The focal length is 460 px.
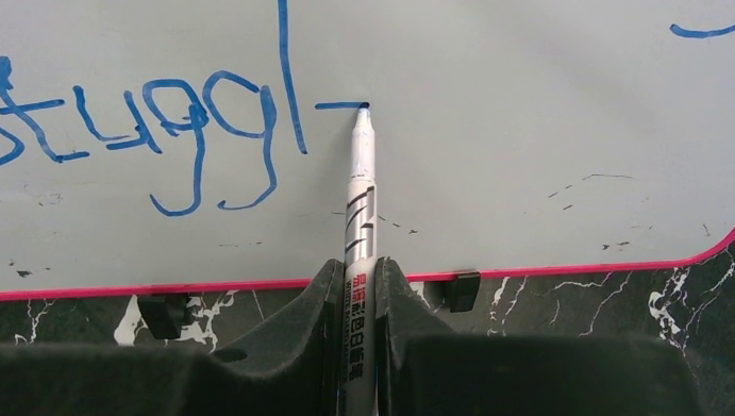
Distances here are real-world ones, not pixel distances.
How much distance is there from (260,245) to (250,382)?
180mm

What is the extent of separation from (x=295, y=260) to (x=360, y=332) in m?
0.117

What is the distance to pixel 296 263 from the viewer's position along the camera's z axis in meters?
0.232

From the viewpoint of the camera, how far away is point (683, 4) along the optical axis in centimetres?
14.7

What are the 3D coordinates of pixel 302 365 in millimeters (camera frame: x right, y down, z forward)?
(-9, 23, 67)

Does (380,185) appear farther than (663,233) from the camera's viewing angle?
No

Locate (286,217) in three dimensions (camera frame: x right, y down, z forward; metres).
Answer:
(-0.036, 0.004, 0.208)

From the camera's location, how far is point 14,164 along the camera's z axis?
176mm

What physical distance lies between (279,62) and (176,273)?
130mm

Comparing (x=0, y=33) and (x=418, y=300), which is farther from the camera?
(x=0, y=33)

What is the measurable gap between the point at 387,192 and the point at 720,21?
13.4 cm

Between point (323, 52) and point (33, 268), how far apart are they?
0.176m

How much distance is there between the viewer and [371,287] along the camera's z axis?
0.426 ft

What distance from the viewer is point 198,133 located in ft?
0.564

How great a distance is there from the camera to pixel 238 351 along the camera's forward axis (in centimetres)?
7.5

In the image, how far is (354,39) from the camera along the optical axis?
5.87 inches

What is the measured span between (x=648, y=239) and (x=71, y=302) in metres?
0.310

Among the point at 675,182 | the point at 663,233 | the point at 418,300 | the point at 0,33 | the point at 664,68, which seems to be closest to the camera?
the point at 418,300

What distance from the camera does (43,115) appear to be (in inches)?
6.37

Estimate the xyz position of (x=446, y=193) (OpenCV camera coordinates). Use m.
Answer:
(0.035, -0.007, 0.203)

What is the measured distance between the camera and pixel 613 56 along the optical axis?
0.159 m

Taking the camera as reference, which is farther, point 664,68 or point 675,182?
point 675,182

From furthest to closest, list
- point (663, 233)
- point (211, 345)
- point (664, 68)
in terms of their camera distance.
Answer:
1. point (211, 345)
2. point (663, 233)
3. point (664, 68)
